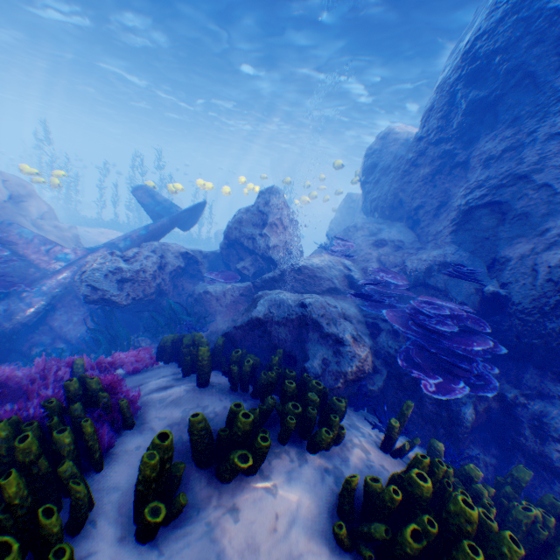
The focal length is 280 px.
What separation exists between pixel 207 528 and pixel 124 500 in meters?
0.76

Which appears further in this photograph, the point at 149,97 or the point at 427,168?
the point at 149,97

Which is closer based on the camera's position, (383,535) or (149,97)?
(383,535)

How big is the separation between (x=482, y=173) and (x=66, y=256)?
38.7ft

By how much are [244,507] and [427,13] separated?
631 inches

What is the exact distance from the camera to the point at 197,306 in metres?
8.55

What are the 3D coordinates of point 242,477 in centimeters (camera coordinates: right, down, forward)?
(-37, 197, 279)

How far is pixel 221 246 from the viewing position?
10.6 meters

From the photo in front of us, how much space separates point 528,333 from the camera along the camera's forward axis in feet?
14.5

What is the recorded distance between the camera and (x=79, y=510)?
6.75 ft

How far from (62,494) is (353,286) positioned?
22.6 feet

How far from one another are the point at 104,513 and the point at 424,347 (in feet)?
15.3

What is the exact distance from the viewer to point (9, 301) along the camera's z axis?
7414 mm

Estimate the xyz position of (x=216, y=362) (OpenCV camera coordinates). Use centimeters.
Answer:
(-115, 151, 510)

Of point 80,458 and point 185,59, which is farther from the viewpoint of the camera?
point 185,59

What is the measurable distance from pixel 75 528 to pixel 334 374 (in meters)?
3.52

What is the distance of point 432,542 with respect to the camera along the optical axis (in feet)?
7.56

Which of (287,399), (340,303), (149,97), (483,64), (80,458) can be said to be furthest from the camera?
(149,97)

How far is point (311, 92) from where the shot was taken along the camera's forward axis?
754 inches

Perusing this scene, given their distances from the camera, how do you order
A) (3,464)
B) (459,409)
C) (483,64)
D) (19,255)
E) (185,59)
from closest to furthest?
(3,464)
(459,409)
(483,64)
(19,255)
(185,59)

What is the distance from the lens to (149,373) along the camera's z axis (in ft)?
15.6

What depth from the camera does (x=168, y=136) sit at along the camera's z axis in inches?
1651

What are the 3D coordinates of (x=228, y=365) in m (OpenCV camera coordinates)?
(-0.83, 1.38, 4.52)
